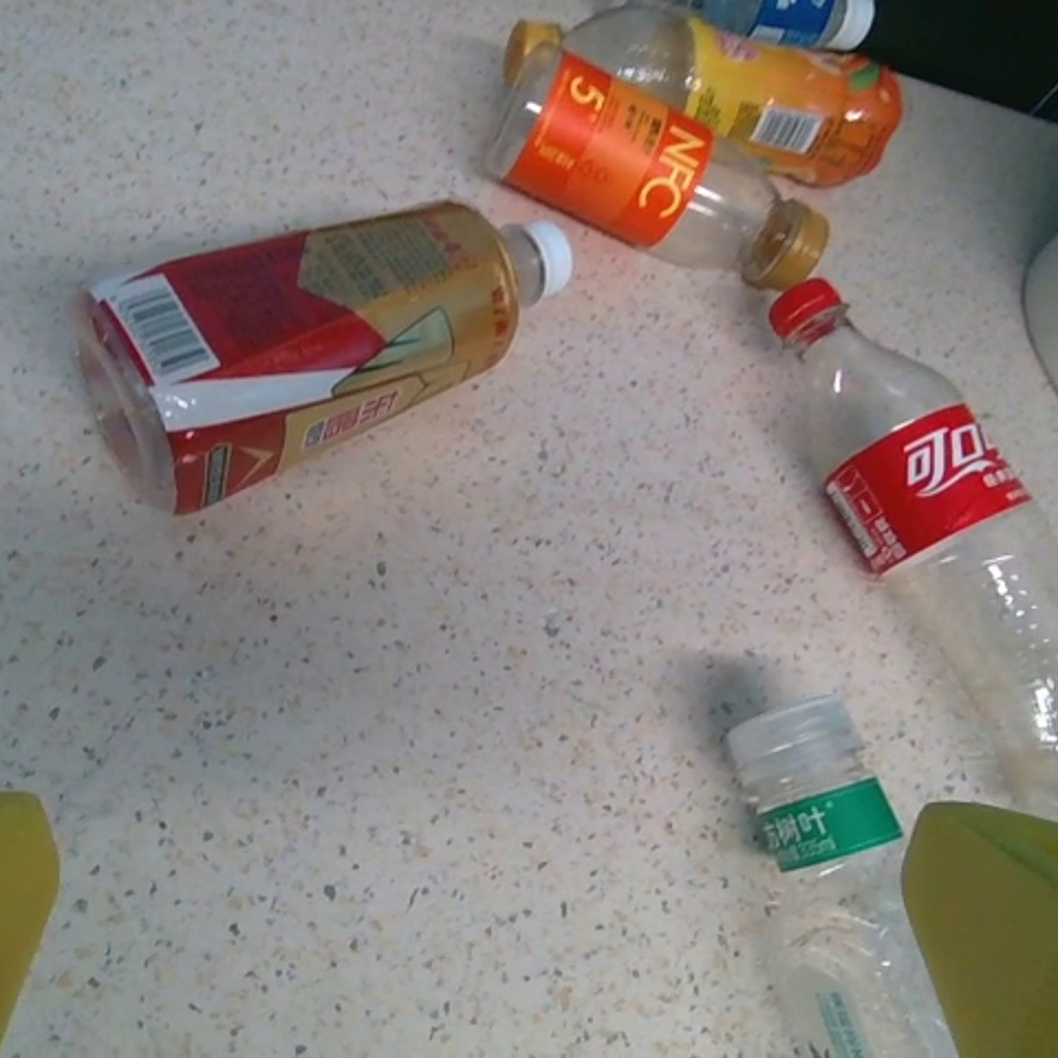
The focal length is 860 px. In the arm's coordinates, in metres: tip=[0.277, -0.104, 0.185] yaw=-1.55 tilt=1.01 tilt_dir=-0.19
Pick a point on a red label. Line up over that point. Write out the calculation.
Red label: pixel (314, 351)
Spot straight below the gripper: (278, 937)
Offset right in the image ≈ -0.016 m (measured parallel to the ground, though from here the point appears right of the landing spot)
Offset up in the image ≈ 0.154 m
Image right, in the arm's axes = (cos(yaw), sin(yaw)) = (cos(-1.55), sin(-1.55)) = (0.021, -1.000)
Image up, in the arm's axes = (-sin(yaw), cos(yaw)) = (1.000, 0.021)
Move = offset right × image right + offset up × image up = -0.016 × (0.021, -1.000) + 0.154 × (1.000, 0.021) = (0.154, 0.019) m
New position = tip + move = (0.277, -0.104) + (0.154, 0.019) = (0.431, -0.085) m
Distance to move = √(0.154² + 0.019²) = 0.155 m
Lined up to begin with (within 0.02 m)? 0.155 ≥ 0.02, so no
